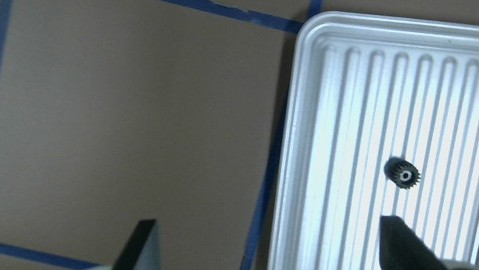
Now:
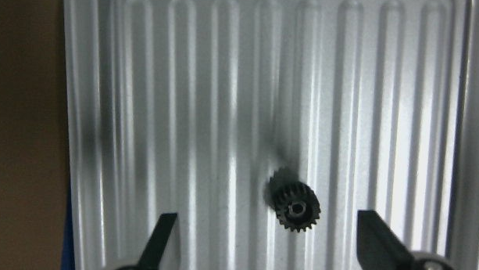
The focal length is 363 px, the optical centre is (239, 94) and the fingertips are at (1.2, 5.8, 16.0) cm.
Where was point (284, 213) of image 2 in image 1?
[398, 177]
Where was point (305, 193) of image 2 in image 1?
[410, 167]
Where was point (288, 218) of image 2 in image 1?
[400, 180]
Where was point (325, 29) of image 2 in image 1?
[433, 72]
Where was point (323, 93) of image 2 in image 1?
[427, 109]
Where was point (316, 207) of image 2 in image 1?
[417, 175]
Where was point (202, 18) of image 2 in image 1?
[365, 61]
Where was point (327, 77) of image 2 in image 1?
[430, 100]
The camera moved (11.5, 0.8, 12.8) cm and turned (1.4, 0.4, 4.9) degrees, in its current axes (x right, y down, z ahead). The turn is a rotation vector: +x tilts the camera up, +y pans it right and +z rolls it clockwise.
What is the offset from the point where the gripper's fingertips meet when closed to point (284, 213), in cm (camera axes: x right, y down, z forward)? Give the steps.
Same point in image 1: (398, 177)
Lens distortion: small
Without the rotation = (398, 177) rotated by (-1.4, -0.4, -4.9) degrees = (403, 172)
Disparity in x = 403 - 284 = 119 px
Pixels from centre = 403 - 239 = 164 px
Depth = (focal length * move right - pixels from centre * move ahead) / disparity = (363 * 11.5 - 164 * 12.8) / 119 = (4174.5 - 2099.2) / 119 = 2075.3 / 119 = 17.4 cm
Right of the camera = (x - centre x) * depth / focal length = (284 - 239) * 17.4 / 363 = 2.2 cm
Down from the camera = (y - centre y) * depth / focal length = (213 - 94) * 17.4 / 363 = 5.7 cm
From the fingertips = (right, down, depth) - fingertips = (2.2, 5.7, 17.4) - (1.2, 5.8, 16.0) = (1.0, -0.1, 1.4) cm
If I closed now, would that point be between the fingertips? maybe
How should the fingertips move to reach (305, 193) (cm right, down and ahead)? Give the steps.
Same point in image 1: (410, 167)
Lens distortion: small
Without the rotation = (410, 167) rotated by (-1.4, -0.4, -4.9) degrees = (414, 161)
Disparity in x = 414 - 305 = 109 px
Pixels from centre = 414 - 239 = 175 px
Depth = (focal length * move right - pixels from centre * move ahead) / disparity = (363 * 11.5 - 175 * 12.8) / 109 = (4174.5 - 2240) / 109 = 1934.5 / 109 = 17.7 cm
Right of the camera = (x - centre x) * depth / focal length = (305 - 239) * 17.7 / 363 = 3.2 cm
Down from the camera = (y - centre y) * depth / focal length = (193 - 94) * 17.7 / 363 = 4.8 cm
From the fingertips = (right, down, depth) - fingertips = (3.2, 4.8, 17.7) - (1.2, 5.8, 16.0) = (2.0, -1.0, 1.7) cm
If I closed now, would that point be between the fingertips? no
